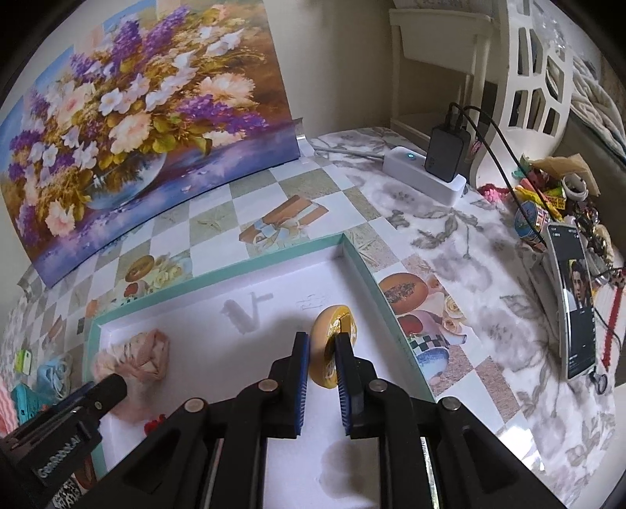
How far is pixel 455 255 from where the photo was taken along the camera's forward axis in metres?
0.221

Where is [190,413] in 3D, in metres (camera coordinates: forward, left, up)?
(0.059, 0.040, -0.043)

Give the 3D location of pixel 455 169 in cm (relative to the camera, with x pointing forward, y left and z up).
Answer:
(23.1, -16.3, 12.5)

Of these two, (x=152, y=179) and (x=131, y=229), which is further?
(x=131, y=229)

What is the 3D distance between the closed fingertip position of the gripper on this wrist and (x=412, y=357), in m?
0.065

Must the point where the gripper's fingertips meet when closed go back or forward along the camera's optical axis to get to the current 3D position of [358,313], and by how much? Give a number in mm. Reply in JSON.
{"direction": "forward", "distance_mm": 64}

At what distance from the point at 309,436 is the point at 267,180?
310 millimetres

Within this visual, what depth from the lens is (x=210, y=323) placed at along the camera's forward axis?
0.650ft

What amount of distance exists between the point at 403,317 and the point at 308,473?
144mm

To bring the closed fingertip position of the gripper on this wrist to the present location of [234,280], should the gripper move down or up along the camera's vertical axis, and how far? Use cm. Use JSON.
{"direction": "up", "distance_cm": 3.2}

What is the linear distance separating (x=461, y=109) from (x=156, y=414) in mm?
398

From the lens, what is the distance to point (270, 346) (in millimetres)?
183

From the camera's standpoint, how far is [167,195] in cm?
30.0

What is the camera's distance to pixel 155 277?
9.34 inches

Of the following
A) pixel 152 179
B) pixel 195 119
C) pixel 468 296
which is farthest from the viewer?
pixel 152 179

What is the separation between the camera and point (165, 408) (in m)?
0.153

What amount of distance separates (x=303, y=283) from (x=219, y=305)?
0.264ft

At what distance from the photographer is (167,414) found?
0.491 ft

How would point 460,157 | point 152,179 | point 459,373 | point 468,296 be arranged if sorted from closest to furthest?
1. point 459,373
2. point 468,296
3. point 460,157
4. point 152,179

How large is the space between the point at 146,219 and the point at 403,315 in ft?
1.251

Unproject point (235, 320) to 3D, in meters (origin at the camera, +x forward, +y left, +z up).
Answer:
(0.198, 0.071, -0.039)

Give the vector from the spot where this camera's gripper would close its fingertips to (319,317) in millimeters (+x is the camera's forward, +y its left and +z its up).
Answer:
(0, 0, 14)

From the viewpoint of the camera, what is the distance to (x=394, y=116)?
0.428 metres

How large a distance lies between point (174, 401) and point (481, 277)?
30.9 cm

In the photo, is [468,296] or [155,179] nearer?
[468,296]

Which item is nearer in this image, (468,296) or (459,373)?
(459,373)

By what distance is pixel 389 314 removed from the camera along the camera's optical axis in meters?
0.165
